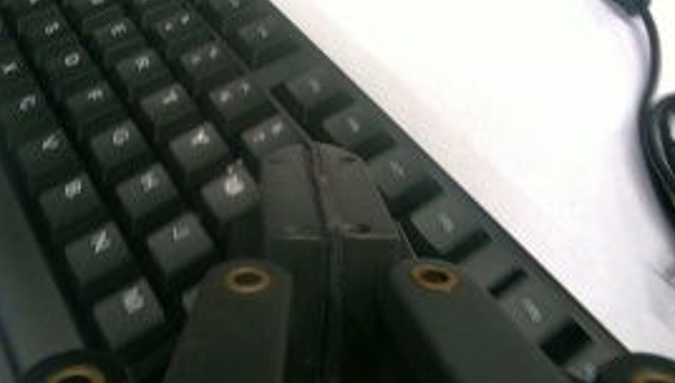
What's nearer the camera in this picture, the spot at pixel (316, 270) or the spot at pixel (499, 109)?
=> The spot at pixel (316, 270).
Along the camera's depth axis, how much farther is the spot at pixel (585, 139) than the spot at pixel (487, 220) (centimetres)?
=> 4.8 cm.
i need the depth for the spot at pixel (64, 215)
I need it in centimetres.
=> 13.8 cm.
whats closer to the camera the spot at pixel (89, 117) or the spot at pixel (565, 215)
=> The spot at pixel (89, 117).
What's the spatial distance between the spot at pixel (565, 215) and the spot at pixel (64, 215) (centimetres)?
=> 14.9 cm.
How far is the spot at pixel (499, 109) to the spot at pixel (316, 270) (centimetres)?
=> 14.2 cm.
